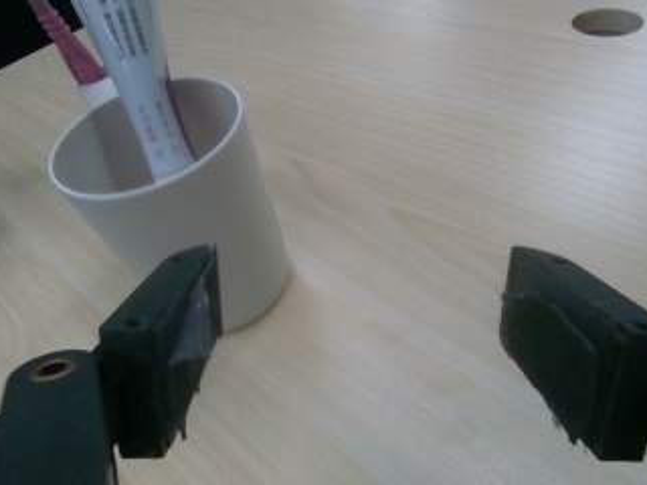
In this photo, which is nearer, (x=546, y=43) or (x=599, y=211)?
(x=599, y=211)

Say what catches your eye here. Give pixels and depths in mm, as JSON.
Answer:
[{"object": "white tube", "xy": [136, 81], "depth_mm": 153}, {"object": "pink toothbrush", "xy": [65, 47], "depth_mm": 186}, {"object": "cup", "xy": [180, 221], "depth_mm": 154}]

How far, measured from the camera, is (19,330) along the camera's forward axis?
0.242 meters

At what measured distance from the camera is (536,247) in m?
0.219

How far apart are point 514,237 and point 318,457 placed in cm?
14.2

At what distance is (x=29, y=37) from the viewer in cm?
55.0

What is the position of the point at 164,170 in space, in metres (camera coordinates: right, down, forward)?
(-0.060, -0.027, 0.166)

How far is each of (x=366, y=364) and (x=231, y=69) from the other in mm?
312

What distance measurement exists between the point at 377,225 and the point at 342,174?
1.99 inches

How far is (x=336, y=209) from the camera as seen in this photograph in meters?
0.260

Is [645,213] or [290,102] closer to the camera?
[645,213]

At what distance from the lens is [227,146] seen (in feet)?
0.502

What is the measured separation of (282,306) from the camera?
22.2cm

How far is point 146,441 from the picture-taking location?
0.227 feet

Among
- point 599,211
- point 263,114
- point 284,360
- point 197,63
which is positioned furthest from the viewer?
point 197,63

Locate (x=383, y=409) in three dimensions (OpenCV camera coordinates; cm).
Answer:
(2.5, 6.9, 18.1)

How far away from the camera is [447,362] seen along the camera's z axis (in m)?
0.188

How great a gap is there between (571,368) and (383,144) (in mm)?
234
